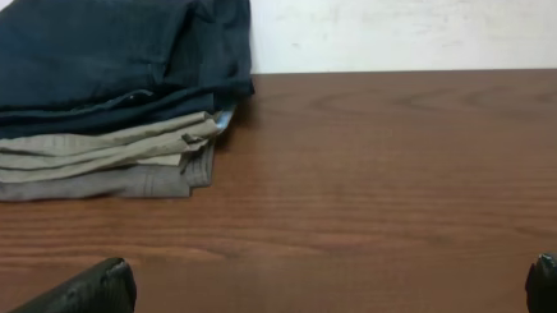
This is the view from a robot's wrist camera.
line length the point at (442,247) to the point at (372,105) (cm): 23.9
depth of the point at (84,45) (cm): 44.1
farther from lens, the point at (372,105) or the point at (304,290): point at (372,105)
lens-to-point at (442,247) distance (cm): 31.6
